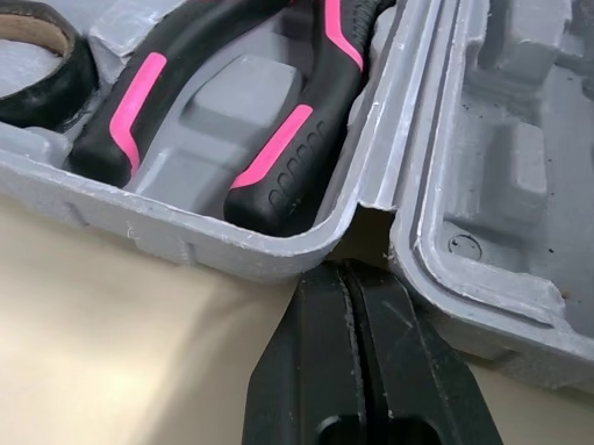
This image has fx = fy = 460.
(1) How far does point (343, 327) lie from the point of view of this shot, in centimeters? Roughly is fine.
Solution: 7 cm.
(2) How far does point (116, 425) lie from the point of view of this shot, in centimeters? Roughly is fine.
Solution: 9 cm.
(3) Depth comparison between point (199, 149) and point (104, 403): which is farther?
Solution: Point (199, 149).
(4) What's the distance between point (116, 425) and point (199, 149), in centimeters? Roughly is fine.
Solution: 6 cm.
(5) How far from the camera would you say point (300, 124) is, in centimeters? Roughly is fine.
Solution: 10 cm.
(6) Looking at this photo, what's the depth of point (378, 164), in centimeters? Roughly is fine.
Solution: 9 cm.
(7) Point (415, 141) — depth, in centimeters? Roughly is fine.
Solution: 10 cm.
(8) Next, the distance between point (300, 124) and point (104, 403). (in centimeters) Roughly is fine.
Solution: 7 cm.
